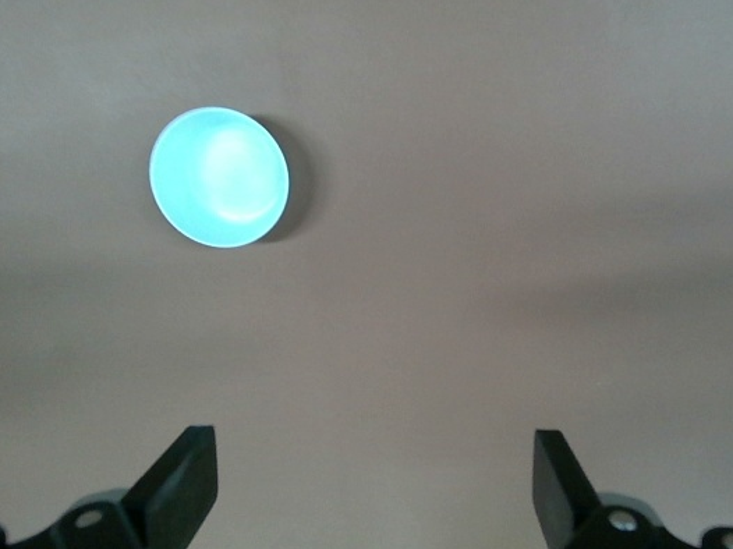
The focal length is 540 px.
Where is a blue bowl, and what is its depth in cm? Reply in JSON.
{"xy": [219, 172], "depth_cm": 49.7}
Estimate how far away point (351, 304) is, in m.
0.528
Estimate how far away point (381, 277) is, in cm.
52.2
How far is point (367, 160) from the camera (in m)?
0.496
